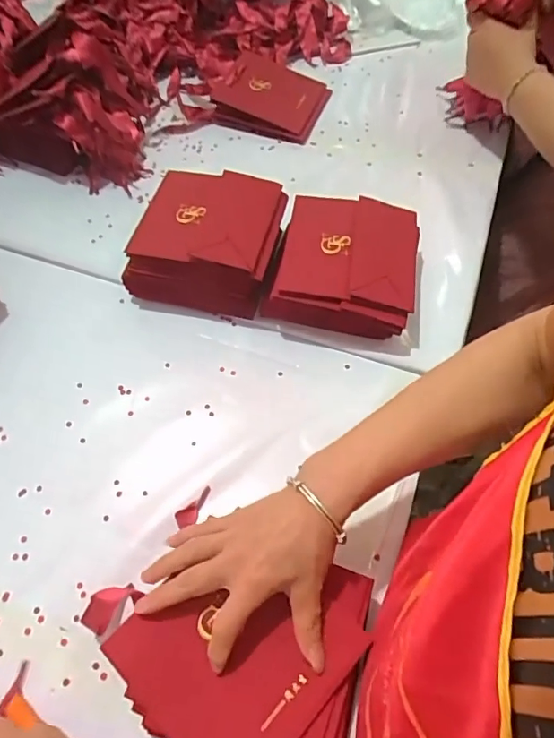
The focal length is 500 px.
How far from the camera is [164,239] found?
521 millimetres

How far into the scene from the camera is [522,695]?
0.153 metres

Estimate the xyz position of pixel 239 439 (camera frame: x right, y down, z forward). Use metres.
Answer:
(-0.036, 0.069, 0.490)

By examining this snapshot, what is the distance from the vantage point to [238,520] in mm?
374

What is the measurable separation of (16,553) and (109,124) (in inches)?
19.94

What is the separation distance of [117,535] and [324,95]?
0.695 metres

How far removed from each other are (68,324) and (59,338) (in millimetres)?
19

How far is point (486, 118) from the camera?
2.393 feet

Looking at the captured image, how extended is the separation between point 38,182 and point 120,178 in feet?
0.360

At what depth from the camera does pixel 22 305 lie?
57.9cm

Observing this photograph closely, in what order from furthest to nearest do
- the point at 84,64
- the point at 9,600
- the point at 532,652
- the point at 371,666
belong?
the point at 84,64, the point at 9,600, the point at 371,666, the point at 532,652

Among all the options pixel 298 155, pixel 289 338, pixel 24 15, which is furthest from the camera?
pixel 24 15

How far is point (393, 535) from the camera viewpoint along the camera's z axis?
0.433m

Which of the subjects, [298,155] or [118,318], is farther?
[298,155]

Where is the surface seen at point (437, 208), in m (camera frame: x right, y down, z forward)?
(0.230, -0.231, 0.720)

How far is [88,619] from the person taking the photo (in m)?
0.380

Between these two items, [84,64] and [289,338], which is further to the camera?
[84,64]

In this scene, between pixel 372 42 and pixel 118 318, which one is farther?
pixel 372 42

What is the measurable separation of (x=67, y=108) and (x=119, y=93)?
10.0 centimetres

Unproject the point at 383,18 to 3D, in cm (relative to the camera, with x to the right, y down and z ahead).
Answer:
(18.8, -62.0, 88.6)

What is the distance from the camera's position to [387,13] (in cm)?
89.1

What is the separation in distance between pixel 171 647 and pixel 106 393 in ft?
0.841

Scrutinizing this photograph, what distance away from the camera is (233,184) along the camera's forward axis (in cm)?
57.1
